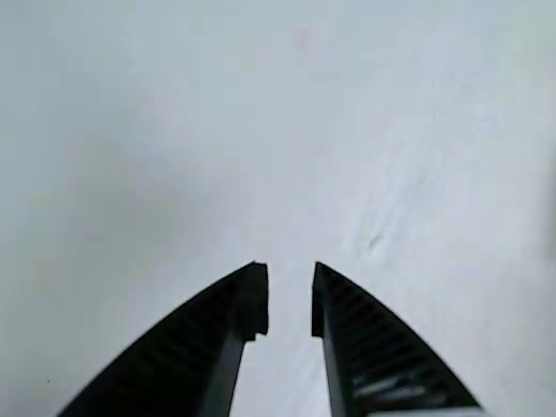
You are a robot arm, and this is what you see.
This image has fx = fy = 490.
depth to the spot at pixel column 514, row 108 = 12.0in.
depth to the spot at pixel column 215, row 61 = 12.5in.
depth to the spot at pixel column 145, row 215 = 11.0in.
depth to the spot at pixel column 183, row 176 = 11.3in.
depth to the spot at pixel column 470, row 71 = 12.3in.
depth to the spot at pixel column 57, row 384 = 9.8in.
